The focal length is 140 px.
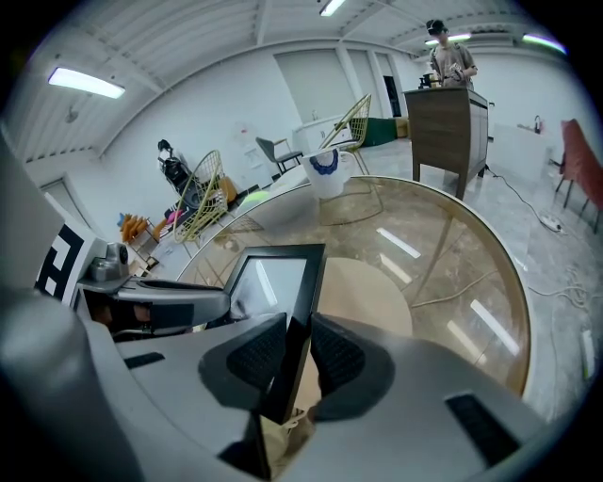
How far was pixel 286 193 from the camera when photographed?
0.41m

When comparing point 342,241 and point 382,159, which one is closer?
point 342,241

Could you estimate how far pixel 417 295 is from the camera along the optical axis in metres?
0.28

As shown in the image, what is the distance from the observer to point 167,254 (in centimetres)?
167.1

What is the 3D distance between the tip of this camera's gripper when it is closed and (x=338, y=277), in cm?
34.3

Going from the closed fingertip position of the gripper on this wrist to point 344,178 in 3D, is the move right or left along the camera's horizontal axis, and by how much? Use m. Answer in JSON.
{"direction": "right", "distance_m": 0.097}

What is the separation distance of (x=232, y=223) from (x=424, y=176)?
1631 mm

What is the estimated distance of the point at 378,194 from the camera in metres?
0.30

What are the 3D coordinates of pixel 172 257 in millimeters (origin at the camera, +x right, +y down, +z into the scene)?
(-1880, 198, 1691)

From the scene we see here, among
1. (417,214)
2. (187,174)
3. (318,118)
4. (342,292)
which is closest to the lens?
(417,214)

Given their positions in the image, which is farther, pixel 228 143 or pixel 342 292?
pixel 228 143

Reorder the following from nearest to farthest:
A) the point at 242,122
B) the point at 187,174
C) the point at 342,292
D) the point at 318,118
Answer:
the point at 342,292 → the point at 187,174 → the point at 242,122 → the point at 318,118

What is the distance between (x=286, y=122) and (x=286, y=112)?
0.21 meters

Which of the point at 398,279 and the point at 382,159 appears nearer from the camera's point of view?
the point at 398,279

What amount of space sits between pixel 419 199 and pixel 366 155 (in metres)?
2.49

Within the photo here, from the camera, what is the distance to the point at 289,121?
7.439 feet

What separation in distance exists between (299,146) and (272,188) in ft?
5.57

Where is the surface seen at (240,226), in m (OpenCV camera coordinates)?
(-0.182, -0.054, 0.417)

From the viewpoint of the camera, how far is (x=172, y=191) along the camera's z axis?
2189 mm

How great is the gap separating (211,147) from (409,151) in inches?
134.61

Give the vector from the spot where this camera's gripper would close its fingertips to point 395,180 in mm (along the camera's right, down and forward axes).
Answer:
(211, -189, 149)

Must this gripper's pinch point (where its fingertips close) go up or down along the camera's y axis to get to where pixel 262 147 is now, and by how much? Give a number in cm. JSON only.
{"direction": "up", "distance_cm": 134.0}

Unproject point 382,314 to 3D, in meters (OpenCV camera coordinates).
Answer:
(0.202, 0.173, 0.297)

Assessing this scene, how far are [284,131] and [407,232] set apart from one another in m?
3.06

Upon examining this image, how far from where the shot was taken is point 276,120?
7.185ft

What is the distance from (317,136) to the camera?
7.145 feet

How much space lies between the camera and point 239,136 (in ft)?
6.65
